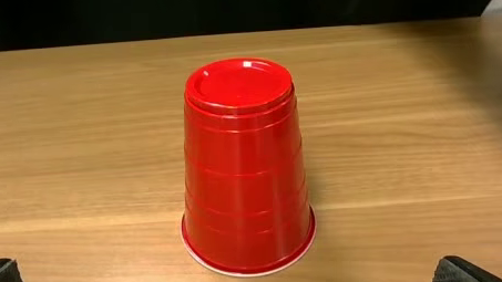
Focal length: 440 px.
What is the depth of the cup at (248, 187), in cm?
27.5
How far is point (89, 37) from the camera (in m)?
0.68
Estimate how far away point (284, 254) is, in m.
0.27
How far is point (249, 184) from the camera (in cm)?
24.3
